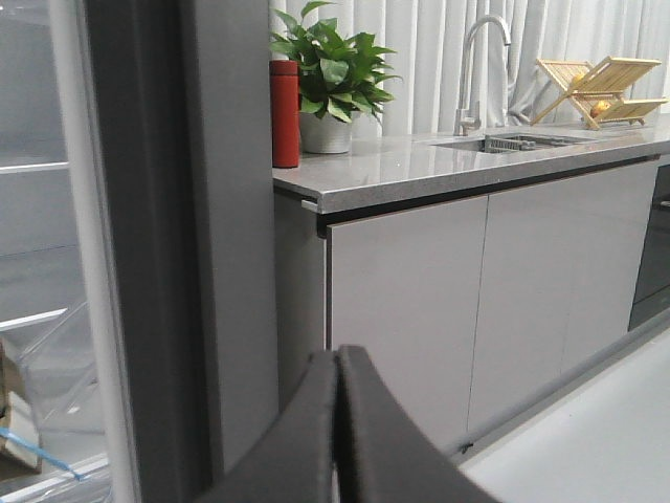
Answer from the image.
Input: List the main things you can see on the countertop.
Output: Potted plant, red cylinder, sink, tap, wooden rack
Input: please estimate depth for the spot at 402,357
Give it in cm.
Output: roughly 114.4 cm
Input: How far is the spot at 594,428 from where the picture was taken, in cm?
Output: roughly 173.3 cm
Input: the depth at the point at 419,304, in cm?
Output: roughly 114.4 cm
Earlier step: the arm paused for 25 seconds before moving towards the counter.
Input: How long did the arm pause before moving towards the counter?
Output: The arm paused for 25 seconds.
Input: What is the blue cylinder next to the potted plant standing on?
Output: The cylinder is red; it's on the countertop.
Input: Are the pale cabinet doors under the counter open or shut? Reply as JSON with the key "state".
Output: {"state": "shut"}
